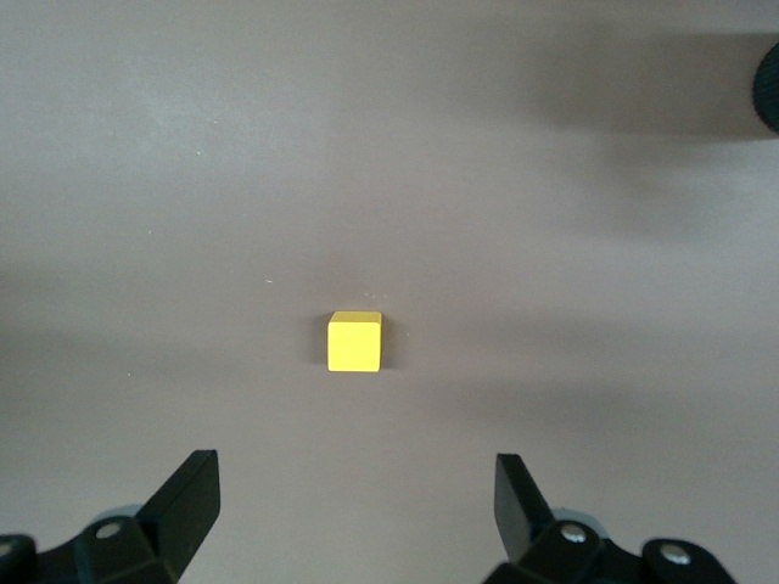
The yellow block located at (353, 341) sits 0.448 metres from the camera.
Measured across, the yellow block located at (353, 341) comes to 0.052 metres.
